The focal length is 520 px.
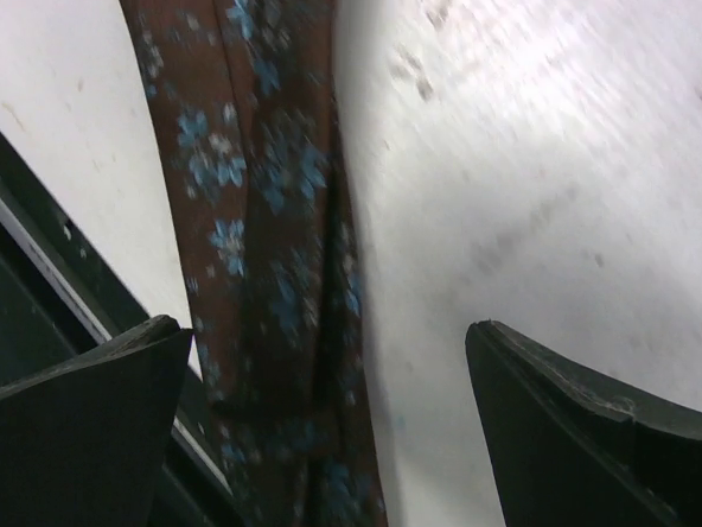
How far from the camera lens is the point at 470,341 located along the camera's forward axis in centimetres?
14.9

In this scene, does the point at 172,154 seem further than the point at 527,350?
Yes

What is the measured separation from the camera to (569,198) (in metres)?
0.141

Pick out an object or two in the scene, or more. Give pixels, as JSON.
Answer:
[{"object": "tie", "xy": [251, 217]}]

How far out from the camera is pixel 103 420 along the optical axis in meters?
0.095

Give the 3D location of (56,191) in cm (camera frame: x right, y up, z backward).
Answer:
(-11.5, 2.8, -19.7)

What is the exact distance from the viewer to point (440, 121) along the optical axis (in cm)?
14.8

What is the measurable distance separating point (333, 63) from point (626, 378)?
0.406 ft

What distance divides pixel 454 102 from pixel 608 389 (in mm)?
88

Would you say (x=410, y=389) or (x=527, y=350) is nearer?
(x=527, y=350)

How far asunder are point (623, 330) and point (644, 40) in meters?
0.075

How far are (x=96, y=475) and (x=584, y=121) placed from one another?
0.140m

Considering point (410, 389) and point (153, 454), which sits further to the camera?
point (410, 389)

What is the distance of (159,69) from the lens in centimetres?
16.9

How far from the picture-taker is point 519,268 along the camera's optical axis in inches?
5.85

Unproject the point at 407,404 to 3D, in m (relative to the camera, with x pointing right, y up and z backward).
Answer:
(0.018, -0.045, -0.167)

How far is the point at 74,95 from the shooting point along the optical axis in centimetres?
18.6

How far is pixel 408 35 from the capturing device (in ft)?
0.481
